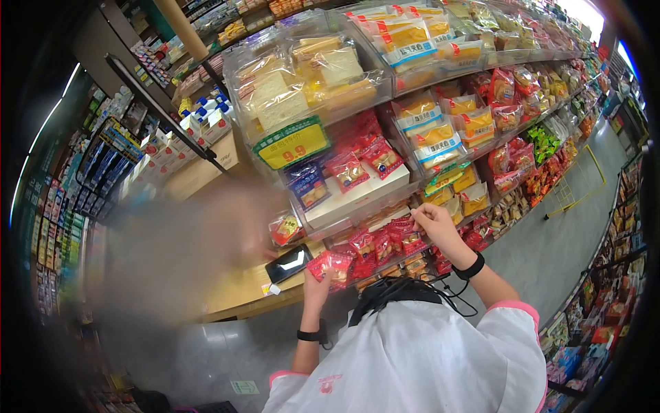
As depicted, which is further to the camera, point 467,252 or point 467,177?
point 467,177

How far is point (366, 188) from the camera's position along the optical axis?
20.23 inches

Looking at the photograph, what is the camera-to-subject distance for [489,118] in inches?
16.81

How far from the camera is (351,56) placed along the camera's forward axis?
388 millimetres

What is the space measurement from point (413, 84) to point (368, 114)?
18.5cm

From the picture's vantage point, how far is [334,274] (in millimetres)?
517

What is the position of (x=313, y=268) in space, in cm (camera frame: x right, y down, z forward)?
(-5.2, 19.1, 53.4)

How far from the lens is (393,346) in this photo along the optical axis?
0.240 metres

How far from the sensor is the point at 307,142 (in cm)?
40.9

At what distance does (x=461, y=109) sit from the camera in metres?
0.472

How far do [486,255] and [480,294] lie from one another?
54.50 inches

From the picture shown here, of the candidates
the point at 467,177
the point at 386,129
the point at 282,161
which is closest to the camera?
the point at 282,161

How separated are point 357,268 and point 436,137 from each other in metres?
0.449

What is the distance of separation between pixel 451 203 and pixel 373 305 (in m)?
0.409

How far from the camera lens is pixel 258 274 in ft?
2.114

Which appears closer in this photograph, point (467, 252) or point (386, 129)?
point (467, 252)

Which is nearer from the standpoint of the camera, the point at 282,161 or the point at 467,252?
the point at 467,252

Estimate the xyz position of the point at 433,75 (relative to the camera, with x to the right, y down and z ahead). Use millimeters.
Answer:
(226, -271, 382)

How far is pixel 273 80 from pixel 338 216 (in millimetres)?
356

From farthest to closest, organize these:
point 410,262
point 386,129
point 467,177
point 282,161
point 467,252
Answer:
1. point 410,262
2. point 467,177
3. point 386,129
4. point 282,161
5. point 467,252

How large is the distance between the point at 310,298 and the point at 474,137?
57.6 cm

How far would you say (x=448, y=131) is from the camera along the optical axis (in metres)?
0.443

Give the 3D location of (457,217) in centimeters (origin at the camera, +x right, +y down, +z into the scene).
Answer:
(41.7, 7.1, 62.1)
